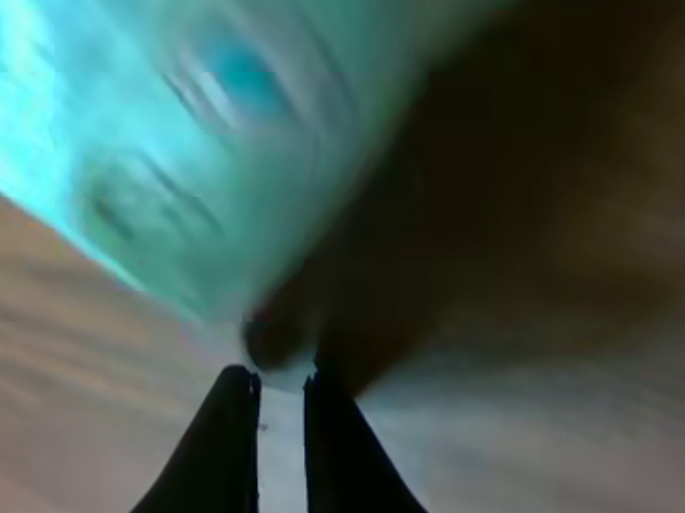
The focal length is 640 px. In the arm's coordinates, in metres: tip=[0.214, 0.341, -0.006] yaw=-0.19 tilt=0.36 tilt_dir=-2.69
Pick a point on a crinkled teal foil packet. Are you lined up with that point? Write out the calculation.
Crinkled teal foil packet: pixel (141, 4)
Where the gripper would land: (303, 384)
Error right in the image ≈ -0.015 m
Error up in the image ≈ 0.061 m
Image right, in the arm's axes = (cos(yaw), sin(yaw)) = (cos(-0.19), sin(-0.19)) = (0.982, -0.189)
Image up, in the arm's axes = (-sin(yaw), cos(yaw)) = (0.189, 0.982)
Move = error right · image right + error up · image up = -0.015 · (0.982, -0.189) + 0.061 · (0.189, 0.982) = (-0.003, 0.063) m
New position = tip + move = (0.214, 0.341) + (-0.003, 0.063) = (0.211, 0.404) m
Distance to move = √((-0.003)² + 0.063²) = 0.063 m
Lined up (within 0.02 m)? 0.063 ≥ 0.02, so no
